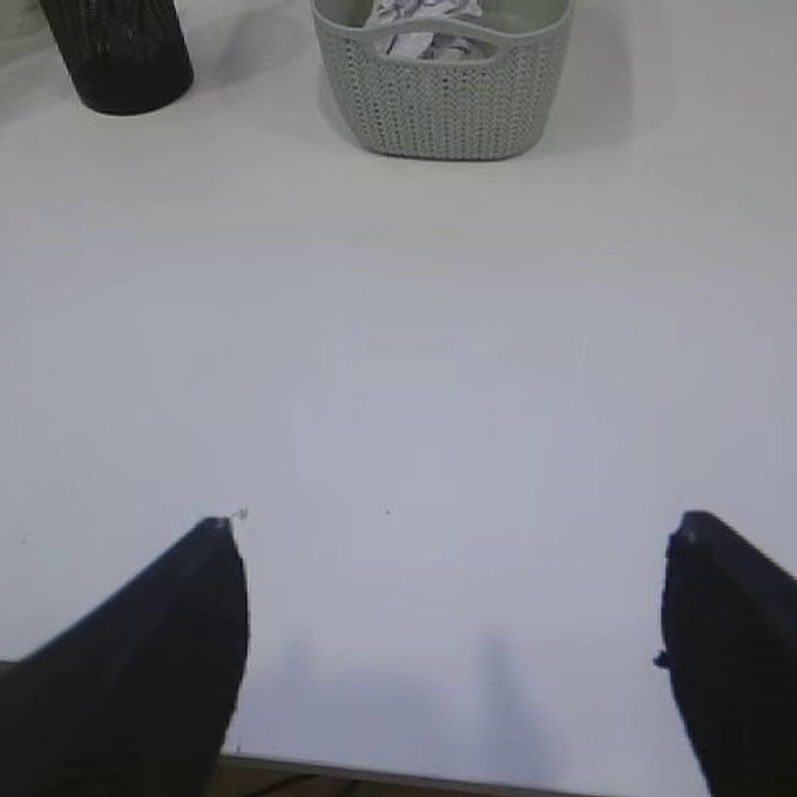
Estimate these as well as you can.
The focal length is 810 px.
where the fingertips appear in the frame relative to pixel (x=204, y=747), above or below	above
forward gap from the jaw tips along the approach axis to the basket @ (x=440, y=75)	39.0 centimetres
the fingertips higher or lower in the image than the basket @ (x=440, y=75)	lower
